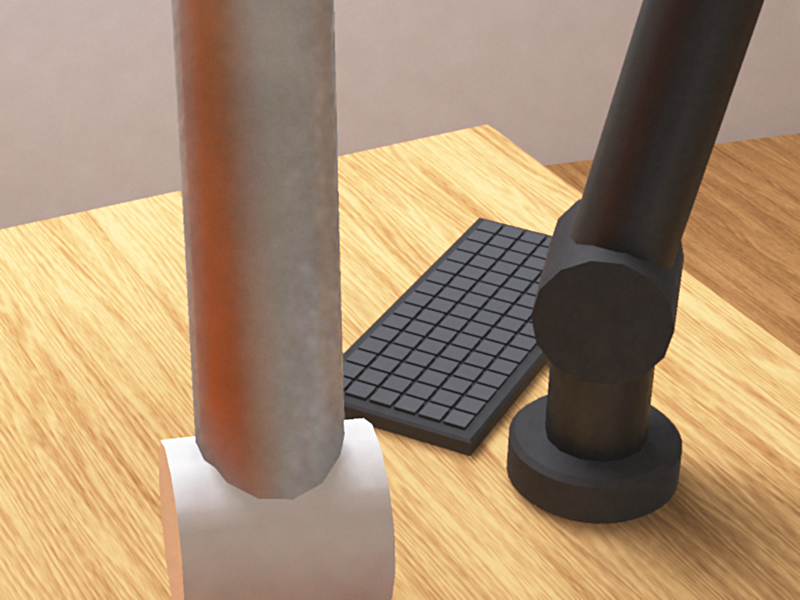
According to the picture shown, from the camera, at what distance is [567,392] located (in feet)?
4.107

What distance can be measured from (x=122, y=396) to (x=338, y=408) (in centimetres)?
49.8

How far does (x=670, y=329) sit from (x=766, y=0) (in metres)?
2.393

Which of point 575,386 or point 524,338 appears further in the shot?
point 524,338

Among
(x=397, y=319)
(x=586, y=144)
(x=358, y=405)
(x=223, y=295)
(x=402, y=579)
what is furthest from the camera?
(x=586, y=144)

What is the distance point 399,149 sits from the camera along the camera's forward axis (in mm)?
1738

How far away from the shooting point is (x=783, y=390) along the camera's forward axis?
141.2cm

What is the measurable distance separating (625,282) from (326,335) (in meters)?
0.336

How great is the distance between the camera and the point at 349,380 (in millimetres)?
1376

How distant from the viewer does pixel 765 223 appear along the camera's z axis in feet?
10.901

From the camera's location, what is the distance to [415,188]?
1.673 m

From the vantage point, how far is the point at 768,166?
3.513 m

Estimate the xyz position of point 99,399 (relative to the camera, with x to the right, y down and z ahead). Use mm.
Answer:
(-212, 70, 1377)

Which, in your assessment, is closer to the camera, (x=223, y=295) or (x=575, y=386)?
(x=223, y=295)

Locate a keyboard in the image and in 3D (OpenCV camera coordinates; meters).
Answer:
[453,342], at (0.039, 0.031, 1.424)

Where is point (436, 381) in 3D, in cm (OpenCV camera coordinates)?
(2.6, 5.8, 137.8)

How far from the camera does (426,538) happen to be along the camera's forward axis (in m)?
1.249

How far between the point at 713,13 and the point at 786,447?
372 millimetres
